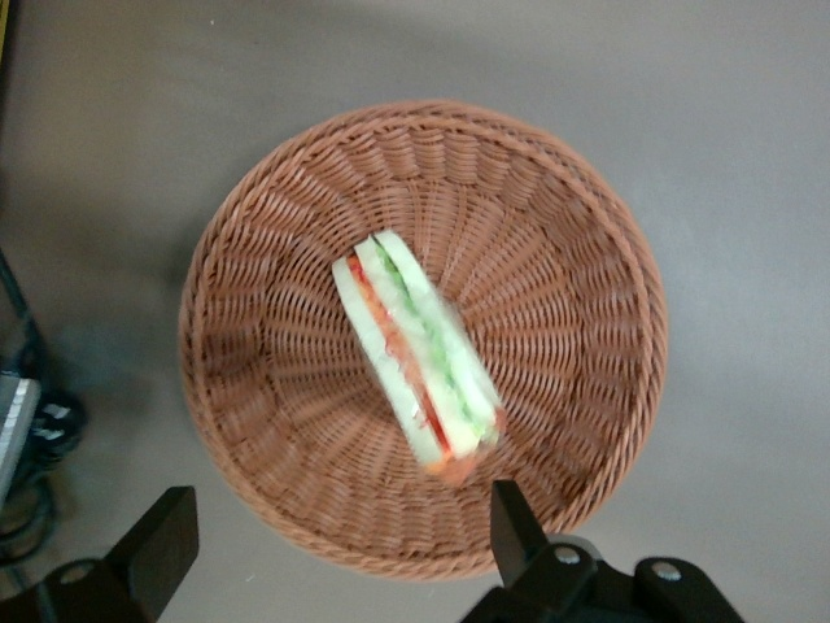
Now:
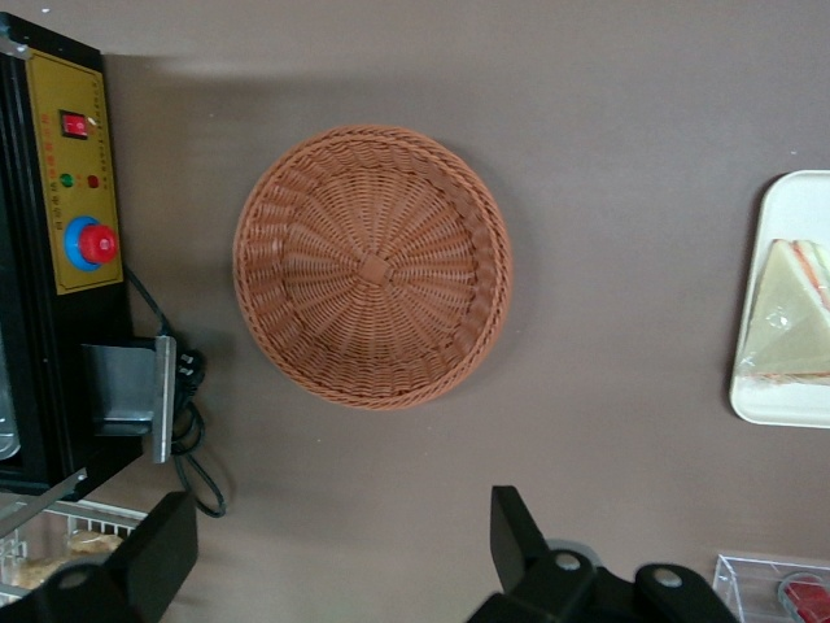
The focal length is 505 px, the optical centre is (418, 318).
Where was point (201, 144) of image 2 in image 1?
[182, 65]
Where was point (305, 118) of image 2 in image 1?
[371, 76]
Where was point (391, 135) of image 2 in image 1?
[526, 141]
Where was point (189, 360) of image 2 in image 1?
[61, 413]
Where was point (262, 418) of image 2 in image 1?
hidden
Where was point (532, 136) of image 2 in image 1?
[710, 207]
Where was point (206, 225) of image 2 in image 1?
[154, 198]
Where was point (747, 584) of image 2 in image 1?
out of view
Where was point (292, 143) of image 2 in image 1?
[338, 108]
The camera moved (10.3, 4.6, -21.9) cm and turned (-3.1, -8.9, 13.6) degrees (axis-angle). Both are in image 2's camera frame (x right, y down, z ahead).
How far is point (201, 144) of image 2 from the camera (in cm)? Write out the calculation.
Same point in image 1: (182, 65)
Lens distortion: small
Corrected for the turn = (182, 65) rotated by (3.1, 8.9, -13.6) degrees = (214, 100)
Parallax in y = 100 - 144 = -44 px
Pixels from centre = 100 - 318 = -218 px
Depth = (focal length * move down - pixels from centre * move ahead) / parallax = (505 * 4.6 - (-218) * (-21.9)) / (-44) = (2323 - 4774.2) / (-44) = -2451.2 / (-44) = 55.7 cm
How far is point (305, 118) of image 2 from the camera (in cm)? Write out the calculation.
Same point in image 1: (371, 76)
Lens distortion: small
Corrected for the turn = (371, 76) rotated by (3.1, 8.9, -13.6) degrees = (389, 54)
Parallax in x = 389 - 305 = 84 px
Pixels from centre = 389 - 418 = -29 px
Depth = (focal length * move right - pixels from centre * move ahead) / parallax = (505 * 10.3 - (-29) * (-21.9)) / 84 = (5201.5 - 635.1) / 84 = 4566.4 / 84 = 54.4 cm
